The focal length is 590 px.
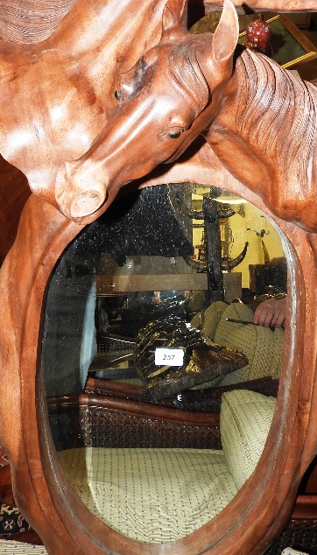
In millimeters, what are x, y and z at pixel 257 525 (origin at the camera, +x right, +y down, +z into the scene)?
(133, 333, 817)

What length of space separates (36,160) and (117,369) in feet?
1.31

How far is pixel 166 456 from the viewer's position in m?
0.91

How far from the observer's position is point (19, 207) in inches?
63.7

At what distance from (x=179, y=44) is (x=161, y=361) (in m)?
0.47

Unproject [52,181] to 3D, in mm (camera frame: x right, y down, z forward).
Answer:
(-91, -83, 509)

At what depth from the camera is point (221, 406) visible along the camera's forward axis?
2.78 ft

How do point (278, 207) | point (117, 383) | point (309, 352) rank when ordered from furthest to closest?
1. point (117, 383)
2. point (309, 352)
3. point (278, 207)

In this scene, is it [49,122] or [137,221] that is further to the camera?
[137,221]

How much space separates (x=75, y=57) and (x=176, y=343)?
42 centimetres

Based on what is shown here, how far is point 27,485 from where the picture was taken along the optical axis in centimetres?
76

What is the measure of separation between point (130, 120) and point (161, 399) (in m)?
0.50

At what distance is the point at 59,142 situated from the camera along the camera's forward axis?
0.51 m

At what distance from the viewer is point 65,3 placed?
516 millimetres

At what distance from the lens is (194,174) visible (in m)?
0.65

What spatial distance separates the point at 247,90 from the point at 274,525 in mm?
600

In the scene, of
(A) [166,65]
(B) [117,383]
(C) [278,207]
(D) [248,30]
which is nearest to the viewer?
(A) [166,65]

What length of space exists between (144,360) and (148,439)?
6.1 inches

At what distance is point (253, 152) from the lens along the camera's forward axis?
1.90 ft

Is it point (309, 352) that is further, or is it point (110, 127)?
point (309, 352)

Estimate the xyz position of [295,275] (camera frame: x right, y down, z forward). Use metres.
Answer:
(0.16, 0.00, 0.69)

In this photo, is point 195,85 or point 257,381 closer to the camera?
point 195,85

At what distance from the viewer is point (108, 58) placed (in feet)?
1.66
